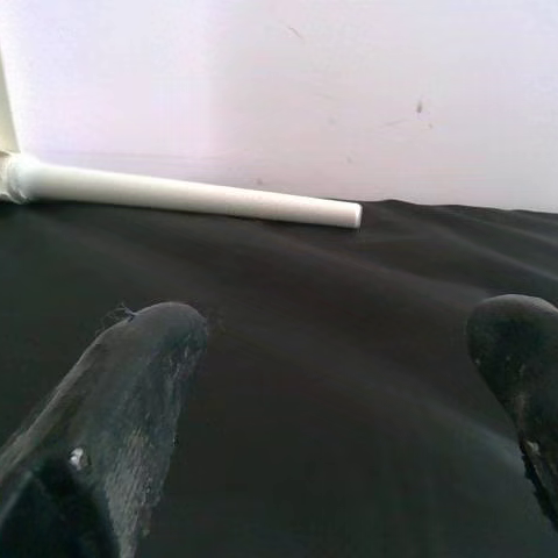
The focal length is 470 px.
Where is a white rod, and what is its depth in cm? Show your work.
Position in the image: (33, 179)
Endpoints: (9, 178), (359, 205)
Size in the image = sqrt((359 - 9)^2 + (205 - 178)^2) = 351 px
Physical size ≈ 37.1 cm
Depth = focal length * physical size / size in the image = 470 * 37.1 / 351 = 49.7 cm
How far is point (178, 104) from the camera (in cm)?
58.9
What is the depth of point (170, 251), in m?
0.41
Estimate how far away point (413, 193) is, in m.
0.62
